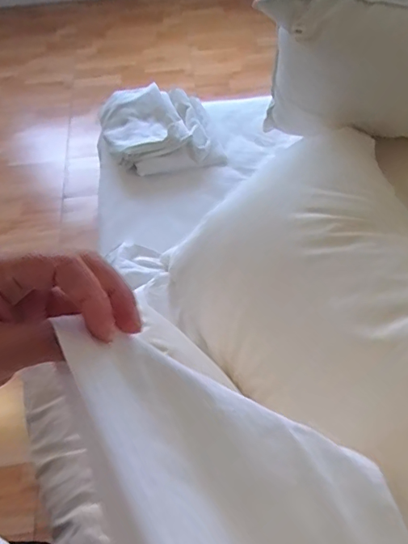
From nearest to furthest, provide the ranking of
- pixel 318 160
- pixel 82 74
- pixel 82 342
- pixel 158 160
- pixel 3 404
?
pixel 82 342 → pixel 318 160 → pixel 158 160 → pixel 3 404 → pixel 82 74

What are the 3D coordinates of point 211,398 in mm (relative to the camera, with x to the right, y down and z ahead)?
(4, 77, 285)

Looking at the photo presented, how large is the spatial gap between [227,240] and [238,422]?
443 millimetres

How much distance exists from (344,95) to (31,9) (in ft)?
7.008

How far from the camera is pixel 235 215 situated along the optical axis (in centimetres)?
72.8

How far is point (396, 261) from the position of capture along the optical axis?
1.900 ft

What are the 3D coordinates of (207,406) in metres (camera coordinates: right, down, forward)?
(0.002, 0.080, 0.279)

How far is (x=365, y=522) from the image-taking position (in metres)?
0.393

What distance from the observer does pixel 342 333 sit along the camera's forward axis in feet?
1.843

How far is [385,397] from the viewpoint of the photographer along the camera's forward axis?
50.3cm

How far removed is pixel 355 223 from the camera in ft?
2.044

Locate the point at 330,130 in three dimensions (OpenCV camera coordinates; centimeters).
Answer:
(20.0, -22.3, 73.0)

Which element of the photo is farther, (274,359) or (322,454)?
(274,359)

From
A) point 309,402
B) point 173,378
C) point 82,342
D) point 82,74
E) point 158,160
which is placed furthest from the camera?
point 82,74

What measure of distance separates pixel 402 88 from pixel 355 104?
0.072 meters

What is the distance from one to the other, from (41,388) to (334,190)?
46.6cm

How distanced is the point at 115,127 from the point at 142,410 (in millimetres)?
1033

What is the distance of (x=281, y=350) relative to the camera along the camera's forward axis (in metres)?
0.614

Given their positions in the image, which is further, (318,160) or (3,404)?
(3,404)

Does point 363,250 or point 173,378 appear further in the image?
point 363,250

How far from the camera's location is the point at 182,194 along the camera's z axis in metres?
1.059

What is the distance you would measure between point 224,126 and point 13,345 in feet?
3.538

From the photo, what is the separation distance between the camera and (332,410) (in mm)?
539
